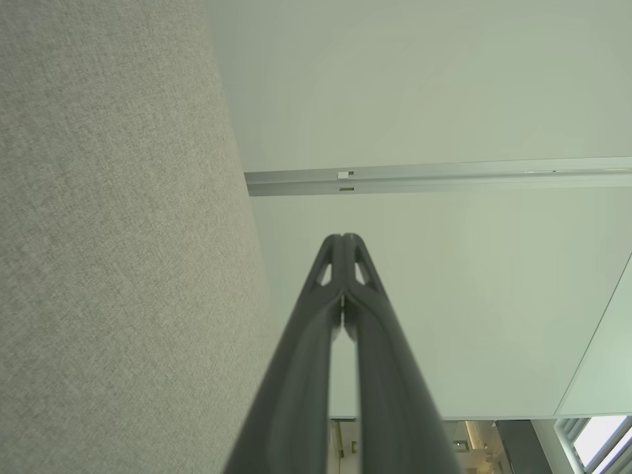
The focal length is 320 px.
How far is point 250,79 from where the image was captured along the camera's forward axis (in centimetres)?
63.8

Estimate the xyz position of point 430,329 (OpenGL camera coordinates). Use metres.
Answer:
(0.359, -0.287, -0.986)

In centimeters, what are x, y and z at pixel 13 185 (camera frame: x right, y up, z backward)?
(-12.9, 2.2, -13.7)

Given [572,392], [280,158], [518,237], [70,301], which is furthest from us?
[572,392]

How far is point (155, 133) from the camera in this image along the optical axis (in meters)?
0.23

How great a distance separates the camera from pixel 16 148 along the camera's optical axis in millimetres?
137

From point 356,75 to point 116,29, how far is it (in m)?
0.51

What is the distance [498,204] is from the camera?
74.4 cm

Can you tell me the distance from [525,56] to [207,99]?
23.65 inches

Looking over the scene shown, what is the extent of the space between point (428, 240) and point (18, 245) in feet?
2.61

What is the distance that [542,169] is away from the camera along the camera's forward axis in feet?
2.24

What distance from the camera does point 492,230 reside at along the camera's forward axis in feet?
2.57

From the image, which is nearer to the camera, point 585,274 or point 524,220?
point 524,220

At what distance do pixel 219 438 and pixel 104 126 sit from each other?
295 millimetres

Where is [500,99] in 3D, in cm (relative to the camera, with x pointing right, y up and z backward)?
(37.2, 27.7, -61.0)

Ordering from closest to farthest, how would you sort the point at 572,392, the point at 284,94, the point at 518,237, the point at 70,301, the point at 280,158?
the point at 70,301
the point at 284,94
the point at 280,158
the point at 518,237
the point at 572,392

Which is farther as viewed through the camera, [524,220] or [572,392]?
[572,392]

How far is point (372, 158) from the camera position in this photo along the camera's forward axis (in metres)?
0.70

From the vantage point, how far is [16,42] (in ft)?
0.44

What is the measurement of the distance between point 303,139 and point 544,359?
105.6 cm

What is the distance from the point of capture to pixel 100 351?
7.18 inches

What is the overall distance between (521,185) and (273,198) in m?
0.58

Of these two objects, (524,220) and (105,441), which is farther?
(524,220)
